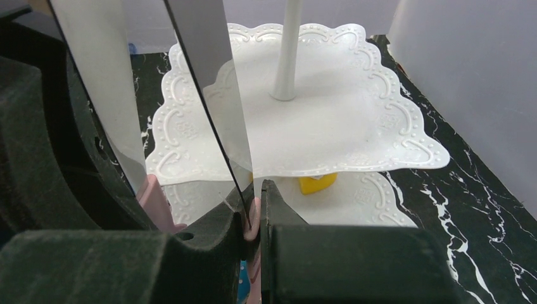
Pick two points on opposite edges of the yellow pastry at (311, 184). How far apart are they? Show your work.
Physical span ≈ 4.4 cm
Opposite edges: (299, 186), (334, 182)
Span in the image = √((334 - 299)² + (186 - 182)²) = 35 px
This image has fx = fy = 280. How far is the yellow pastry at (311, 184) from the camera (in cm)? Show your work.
Depth = focal length · physical span / span in the image = 280 · 4.4 / 35 = 35.2 cm
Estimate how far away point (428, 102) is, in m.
0.457
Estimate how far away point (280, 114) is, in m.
0.215
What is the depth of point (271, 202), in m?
0.107
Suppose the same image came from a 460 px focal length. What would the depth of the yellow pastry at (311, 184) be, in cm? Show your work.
Depth = focal length · physical span / span in the image = 460 · 4.4 / 35 = 57.8 cm
